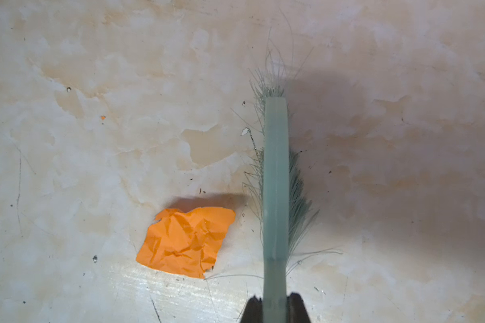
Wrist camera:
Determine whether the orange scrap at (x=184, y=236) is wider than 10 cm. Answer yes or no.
no

